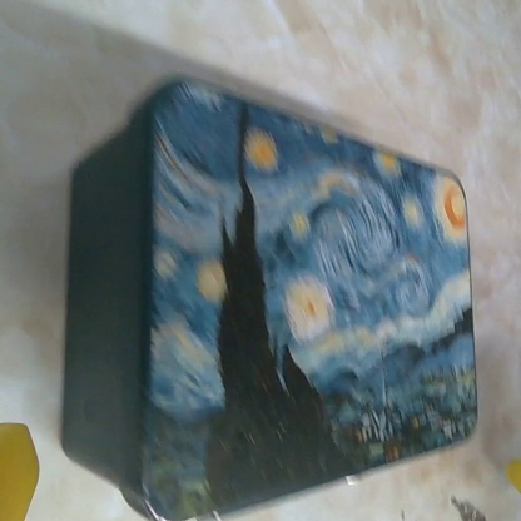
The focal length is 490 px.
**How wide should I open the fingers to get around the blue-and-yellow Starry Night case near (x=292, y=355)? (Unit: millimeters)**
The width of the blue-and-yellow Starry Night case near (x=292, y=355) is 125 millimeters.

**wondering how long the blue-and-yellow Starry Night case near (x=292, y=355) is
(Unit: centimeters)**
The longest side of the blue-and-yellow Starry Night case near (x=292, y=355) is approximately 17.8 centimeters.

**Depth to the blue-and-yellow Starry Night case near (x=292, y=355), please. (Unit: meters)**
Measured from the camera, the blue-and-yellow Starry Night case near (x=292, y=355) is 0.163 meters away.

